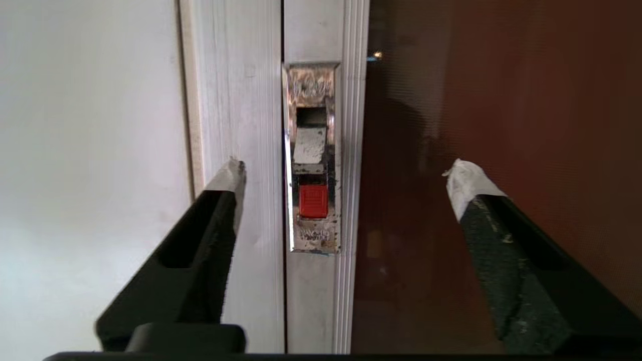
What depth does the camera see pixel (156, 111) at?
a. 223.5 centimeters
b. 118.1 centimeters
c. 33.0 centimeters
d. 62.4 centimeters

c

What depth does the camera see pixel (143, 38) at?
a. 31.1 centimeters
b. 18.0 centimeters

a

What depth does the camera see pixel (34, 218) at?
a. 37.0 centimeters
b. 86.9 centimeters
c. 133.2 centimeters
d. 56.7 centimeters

a

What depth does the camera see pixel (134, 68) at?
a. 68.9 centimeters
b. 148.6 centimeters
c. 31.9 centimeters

c

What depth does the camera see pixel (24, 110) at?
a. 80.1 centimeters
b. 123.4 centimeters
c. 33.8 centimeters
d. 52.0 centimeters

c

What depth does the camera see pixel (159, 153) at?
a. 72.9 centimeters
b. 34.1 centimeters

b

